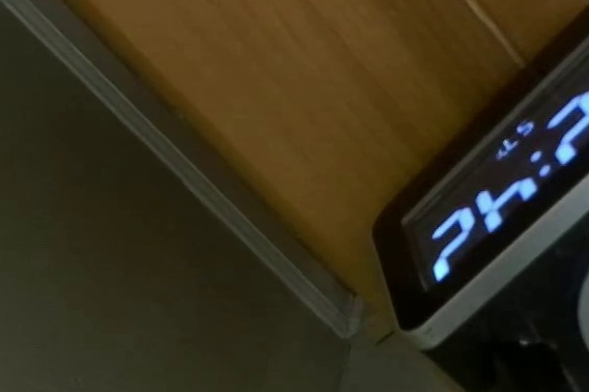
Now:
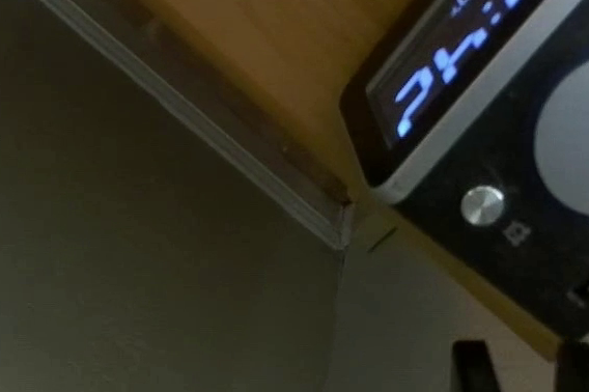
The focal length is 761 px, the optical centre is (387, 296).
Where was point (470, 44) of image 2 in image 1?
[516, 192]
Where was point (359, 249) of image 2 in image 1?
[365, 340]
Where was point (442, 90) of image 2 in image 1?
[484, 237]
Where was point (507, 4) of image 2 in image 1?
[558, 158]
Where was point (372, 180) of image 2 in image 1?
[404, 322]
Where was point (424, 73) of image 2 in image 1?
[465, 213]
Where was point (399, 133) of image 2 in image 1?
[436, 275]
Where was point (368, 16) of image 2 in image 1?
[409, 147]
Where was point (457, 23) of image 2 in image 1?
[503, 167]
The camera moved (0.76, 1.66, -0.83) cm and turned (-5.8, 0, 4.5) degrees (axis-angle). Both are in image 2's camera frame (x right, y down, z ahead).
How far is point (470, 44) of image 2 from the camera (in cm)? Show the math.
Match in image 1: (516, 192)
Lens distortion: small
Corrected for the turn = (516, 192) rotated by (5.8, 0, -4.5) degrees = (507, 102)
Parallax in y = 102 - 44 = 58 px
Pixels from centre = 102 - 296 = -194 px
Depth = (focal length * move down - pixels from centre * move ahead) / parallax = (761 * 1.66 - (-194) * (-0.83)) / 58 = (1263.26 - 161.02) / 58 = 1102.24 / 58 = 19.0 cm
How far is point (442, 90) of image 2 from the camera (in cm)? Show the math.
Match in image 1: (484, 237)
Lens distortion: small
Corrected for the turn = (484, 237) rotated by (5.8, 0, -4.5) degrees = (477, 151)
Parallax in y = 151 - 90 = 61 px
Pixels from centre = 151 - 296 = -145 px
Depth = (focal length * move down - pixels from centre * move ahead) / parallax = (761 * 1.66 - (-145) * (-0.83)) / 61 = (1263.26 - 120.35) / 61 = 1142.91 / 61 = 18.7 cm
